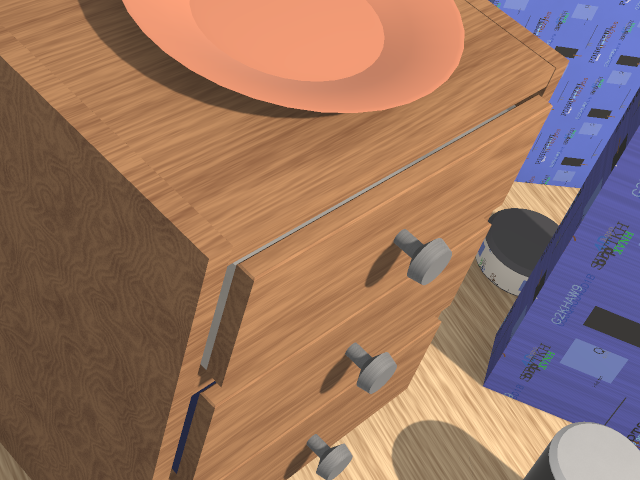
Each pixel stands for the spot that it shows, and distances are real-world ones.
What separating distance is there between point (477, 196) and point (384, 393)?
21.3 cm

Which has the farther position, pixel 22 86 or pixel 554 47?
pixel 554 47

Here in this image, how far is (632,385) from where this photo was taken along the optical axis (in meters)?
0.842

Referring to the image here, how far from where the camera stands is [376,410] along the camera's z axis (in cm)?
82.8

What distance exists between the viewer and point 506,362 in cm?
86.7

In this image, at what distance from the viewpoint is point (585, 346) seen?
2.723ft

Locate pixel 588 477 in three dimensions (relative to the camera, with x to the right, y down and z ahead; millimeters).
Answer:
(176, 155, 719)

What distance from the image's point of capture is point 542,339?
838 mm

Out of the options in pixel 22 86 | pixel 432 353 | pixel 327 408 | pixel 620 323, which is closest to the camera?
pixel 22 86

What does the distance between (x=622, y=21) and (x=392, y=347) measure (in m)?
0.382

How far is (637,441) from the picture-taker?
88.2 cm

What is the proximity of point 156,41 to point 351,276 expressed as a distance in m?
0.160

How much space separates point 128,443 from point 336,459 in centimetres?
16.9

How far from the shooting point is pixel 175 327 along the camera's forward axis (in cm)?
52.2

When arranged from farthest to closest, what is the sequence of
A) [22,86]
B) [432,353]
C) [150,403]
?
[432,353] > [150,403] > [22,86]

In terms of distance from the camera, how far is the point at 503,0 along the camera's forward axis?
36.03 inches

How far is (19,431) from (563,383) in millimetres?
414

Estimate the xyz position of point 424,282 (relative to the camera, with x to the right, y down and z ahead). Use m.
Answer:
(0.056, 0.023, 0.593)

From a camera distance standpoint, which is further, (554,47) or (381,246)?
(554,47)

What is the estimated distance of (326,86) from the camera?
0.568 metres

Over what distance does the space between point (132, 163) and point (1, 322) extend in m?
0.213

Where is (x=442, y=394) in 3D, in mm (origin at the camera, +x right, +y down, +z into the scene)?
(98, 124, 878)

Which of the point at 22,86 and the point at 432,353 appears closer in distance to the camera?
the point at 22,86
